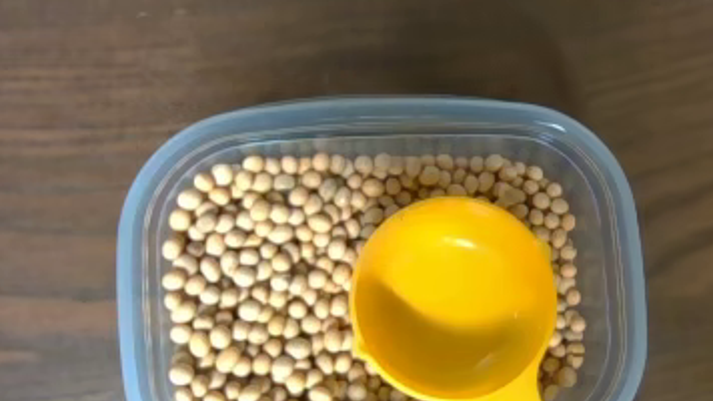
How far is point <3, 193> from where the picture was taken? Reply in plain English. Looking through the camera, point <3, 193> is about 271 mm away.
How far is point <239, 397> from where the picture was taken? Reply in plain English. Looking through the camera, point <239, 397> is about 205 mm away.
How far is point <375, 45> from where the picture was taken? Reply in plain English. Looking through the camera, point <375, 45> is about 283 mm away.
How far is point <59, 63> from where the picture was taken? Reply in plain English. Looking through the camera, point <59, 63> is about 278 mm away.
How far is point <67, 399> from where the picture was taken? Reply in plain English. Looking through the camera, point <67, 399> is about 262 mm away.
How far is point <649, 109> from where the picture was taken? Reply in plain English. Looking through the camera, point <649, 109> is about 283 mm away.
